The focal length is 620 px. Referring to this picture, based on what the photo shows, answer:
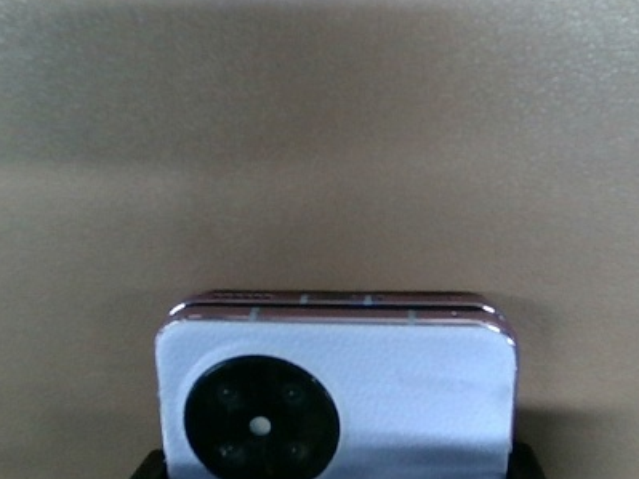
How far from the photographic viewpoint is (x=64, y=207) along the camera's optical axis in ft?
0.446

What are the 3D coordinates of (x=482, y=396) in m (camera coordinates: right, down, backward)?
(0.033, 0.032, -0.124)

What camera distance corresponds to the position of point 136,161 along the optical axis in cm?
13.1

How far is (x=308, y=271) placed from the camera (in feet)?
0.443

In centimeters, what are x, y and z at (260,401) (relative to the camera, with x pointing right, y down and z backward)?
(-1.2, 3.3, -12.9)

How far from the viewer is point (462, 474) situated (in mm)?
129

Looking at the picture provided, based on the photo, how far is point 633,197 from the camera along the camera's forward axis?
4.81 inches

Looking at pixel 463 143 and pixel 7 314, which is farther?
pixel 7 314

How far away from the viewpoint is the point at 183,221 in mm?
134

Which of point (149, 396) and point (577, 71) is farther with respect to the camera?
point (149, 396)

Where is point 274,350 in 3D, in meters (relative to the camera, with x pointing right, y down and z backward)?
(-0.009, 0.022, -0.127)

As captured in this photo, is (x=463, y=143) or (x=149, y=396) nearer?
(x=463, y=143)

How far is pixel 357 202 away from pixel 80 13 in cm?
6.5

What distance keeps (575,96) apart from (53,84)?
10.4 cm

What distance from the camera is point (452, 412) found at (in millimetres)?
126

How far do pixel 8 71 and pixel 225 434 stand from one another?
0.085m

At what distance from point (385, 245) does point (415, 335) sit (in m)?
0.020

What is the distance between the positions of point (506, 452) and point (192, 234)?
8.1cm

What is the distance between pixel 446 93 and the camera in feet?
0.395

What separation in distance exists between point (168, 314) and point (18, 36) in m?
0.062

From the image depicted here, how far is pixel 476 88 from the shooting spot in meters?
0.120
